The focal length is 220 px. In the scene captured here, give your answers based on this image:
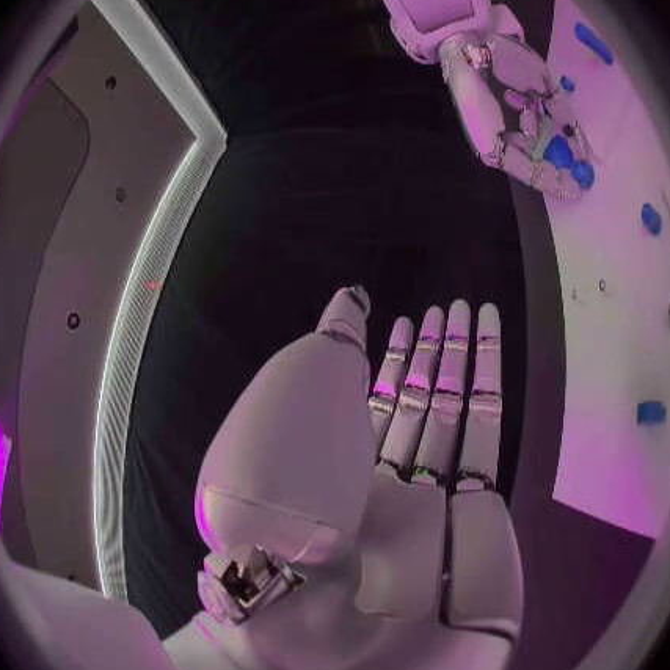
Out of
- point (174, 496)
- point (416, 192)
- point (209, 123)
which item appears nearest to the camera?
point (174, 496)

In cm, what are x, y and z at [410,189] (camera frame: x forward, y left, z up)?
(77.9, -31.0, 48.2)

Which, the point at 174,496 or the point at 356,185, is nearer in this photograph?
the point at 174,496

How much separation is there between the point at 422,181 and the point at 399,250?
13.06 inches

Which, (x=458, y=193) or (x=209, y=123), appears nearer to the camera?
(x=458, y=193)

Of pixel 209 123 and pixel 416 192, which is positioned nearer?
pixel 416 192

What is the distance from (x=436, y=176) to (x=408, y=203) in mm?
198

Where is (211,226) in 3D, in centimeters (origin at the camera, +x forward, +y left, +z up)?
(96.6, 64.9, 46.0)

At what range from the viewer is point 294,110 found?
1.086m

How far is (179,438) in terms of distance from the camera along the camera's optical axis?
639mm

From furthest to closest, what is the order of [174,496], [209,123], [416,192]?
[209,123] > [416,192] > [174,496]

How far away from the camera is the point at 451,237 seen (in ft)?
2.202

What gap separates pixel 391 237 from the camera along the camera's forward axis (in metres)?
0.726

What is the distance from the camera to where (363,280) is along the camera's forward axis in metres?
0.695

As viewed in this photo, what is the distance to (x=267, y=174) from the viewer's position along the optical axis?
1007 millimetres

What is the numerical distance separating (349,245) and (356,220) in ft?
0.338

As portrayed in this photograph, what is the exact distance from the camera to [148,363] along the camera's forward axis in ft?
2.555

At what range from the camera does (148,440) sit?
2.147 ft

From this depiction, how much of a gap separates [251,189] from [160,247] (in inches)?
22.55

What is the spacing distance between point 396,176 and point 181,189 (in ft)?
4.052

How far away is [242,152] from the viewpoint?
1180 millimetres

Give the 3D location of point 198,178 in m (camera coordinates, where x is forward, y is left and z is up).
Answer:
(1.094, 0.886, 0.828)

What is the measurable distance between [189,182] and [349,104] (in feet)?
3.459
